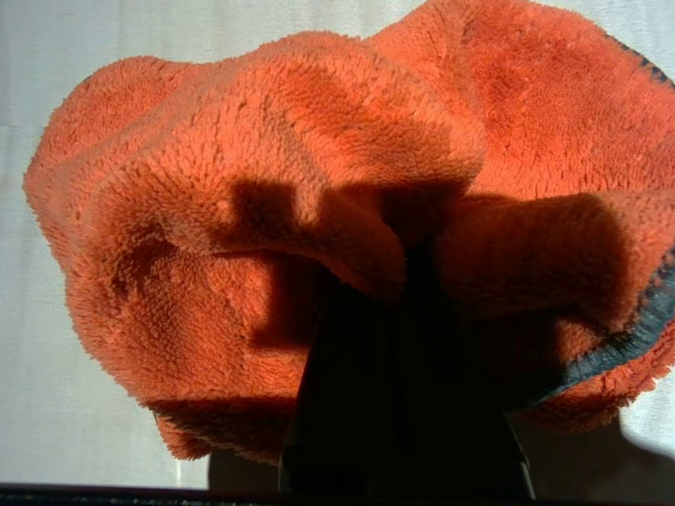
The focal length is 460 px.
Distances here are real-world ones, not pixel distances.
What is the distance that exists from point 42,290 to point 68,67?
7.4 cm

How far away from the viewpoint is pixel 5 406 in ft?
0.504

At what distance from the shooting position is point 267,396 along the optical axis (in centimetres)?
11.7

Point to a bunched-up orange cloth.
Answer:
(321, 211)

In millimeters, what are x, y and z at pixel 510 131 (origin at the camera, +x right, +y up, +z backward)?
(47, 33, -124)

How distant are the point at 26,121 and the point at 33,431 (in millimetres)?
104

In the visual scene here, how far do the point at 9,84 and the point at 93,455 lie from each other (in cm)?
12.6

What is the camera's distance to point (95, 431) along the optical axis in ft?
0.486

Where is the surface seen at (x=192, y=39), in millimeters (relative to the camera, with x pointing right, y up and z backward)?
(-45, 66, -142)

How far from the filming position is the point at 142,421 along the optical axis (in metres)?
0.146

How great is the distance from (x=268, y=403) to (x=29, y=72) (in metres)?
0.133

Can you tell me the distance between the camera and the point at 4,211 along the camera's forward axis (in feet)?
0.500

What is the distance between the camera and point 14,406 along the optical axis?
153 mm

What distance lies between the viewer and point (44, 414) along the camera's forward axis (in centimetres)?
15.1

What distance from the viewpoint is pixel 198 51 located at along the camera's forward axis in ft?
0.466
